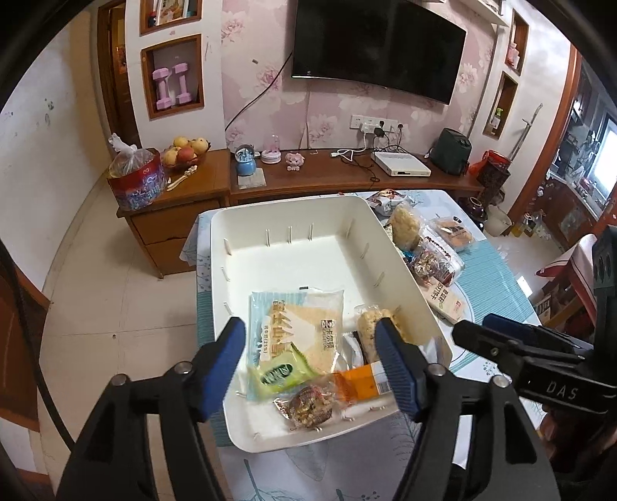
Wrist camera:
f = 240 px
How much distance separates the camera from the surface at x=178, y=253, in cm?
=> Approx. 99.8 cm.
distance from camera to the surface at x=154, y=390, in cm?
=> Approx. 6.3 cm.
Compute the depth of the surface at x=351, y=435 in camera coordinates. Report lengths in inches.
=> Approx. 9.1 in.
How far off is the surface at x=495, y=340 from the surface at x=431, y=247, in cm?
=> Approx. 31.2 cm.
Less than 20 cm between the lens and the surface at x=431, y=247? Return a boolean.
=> False
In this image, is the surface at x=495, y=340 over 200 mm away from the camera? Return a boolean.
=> False
